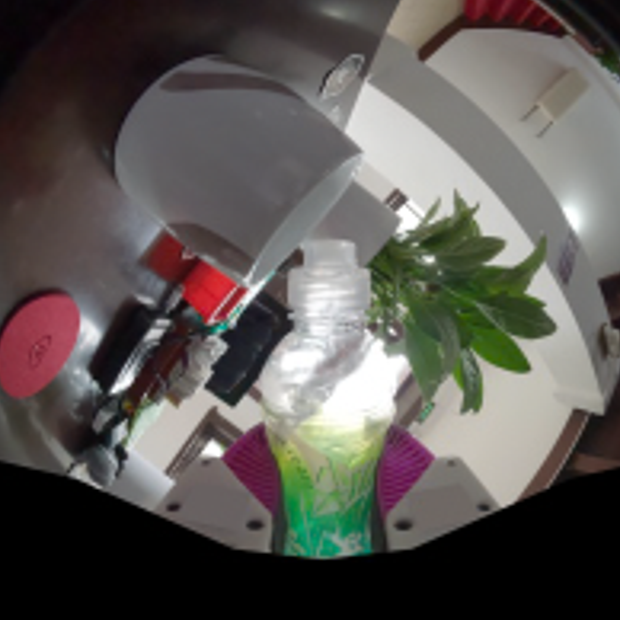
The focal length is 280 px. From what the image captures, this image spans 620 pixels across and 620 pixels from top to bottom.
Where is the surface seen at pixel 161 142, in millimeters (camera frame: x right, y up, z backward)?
(-58, 63, -80)

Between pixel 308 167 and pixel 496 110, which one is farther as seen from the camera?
pixel 496 110

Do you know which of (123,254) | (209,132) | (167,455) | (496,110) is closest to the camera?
(209,132)

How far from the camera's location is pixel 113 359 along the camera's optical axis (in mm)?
225

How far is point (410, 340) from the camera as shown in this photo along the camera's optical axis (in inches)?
15.98

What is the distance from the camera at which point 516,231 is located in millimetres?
871

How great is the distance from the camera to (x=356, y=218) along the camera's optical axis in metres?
0.39

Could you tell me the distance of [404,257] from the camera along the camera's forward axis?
426mm

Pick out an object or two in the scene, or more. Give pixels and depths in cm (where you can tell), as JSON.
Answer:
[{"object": "clear plastic bottle", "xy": [337, 381]}, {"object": "leafy green plant", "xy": [461, 295], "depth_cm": 37.7}, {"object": "round red disc", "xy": [36, 346]}, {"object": "table", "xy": [78, 238]}]

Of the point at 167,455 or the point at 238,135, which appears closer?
the point at 238,135

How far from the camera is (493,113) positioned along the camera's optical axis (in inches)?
68.43

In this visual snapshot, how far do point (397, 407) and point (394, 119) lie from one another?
349.7 centimetres

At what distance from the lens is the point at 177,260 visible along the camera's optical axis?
242 millimetres

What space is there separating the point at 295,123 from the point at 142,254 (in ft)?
0.50

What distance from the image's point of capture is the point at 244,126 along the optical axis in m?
0.08

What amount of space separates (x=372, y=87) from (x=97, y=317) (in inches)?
44.34

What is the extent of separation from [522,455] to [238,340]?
2.54m

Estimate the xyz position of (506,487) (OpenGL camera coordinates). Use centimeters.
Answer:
(166.8, -156.2, -154.5)
